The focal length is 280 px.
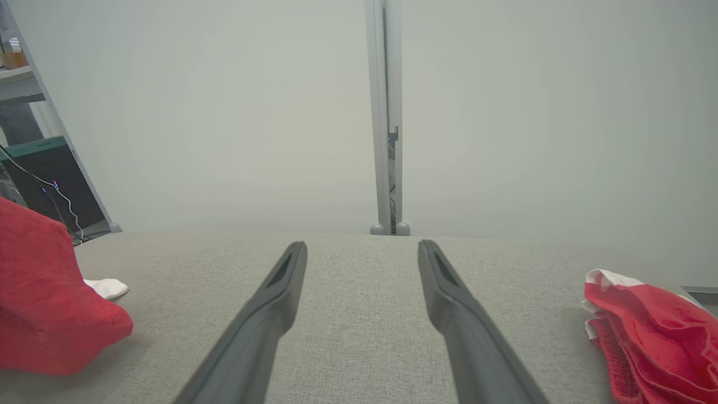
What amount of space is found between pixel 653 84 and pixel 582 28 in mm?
189

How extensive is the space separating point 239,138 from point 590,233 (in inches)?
37.84

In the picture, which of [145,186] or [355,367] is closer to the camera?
[355,367]

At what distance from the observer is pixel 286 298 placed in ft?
0.263

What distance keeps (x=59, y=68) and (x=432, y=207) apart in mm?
1141

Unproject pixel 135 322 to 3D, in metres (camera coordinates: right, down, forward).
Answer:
(-0.265, 0.116, 0.322)

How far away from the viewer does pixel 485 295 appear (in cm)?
32.2

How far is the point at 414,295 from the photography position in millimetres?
327

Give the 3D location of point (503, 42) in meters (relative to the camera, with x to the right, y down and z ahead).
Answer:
(0.296, -0.372, 0.553)

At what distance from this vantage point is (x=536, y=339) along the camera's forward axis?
0.861 ft

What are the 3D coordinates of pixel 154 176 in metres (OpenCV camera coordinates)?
(-0.647, -0.153, 0.867)

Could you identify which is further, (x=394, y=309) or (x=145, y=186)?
(x=145, y=186)

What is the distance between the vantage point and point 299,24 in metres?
0.604

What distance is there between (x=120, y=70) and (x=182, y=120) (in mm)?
205

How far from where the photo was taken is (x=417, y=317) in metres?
0.295

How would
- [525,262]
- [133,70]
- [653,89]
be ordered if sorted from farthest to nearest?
[133,70], [653,89], [525,262]

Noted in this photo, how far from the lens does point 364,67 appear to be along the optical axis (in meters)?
0.621

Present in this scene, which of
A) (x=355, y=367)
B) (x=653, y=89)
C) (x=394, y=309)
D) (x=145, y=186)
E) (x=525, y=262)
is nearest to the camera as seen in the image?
(x=355, y=367)

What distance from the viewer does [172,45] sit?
2.201 feet

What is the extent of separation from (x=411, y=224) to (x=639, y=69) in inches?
22.90

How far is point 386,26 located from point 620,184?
2.117 ft

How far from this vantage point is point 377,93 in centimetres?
64.5

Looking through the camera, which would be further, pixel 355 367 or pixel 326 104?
pixel 326 104
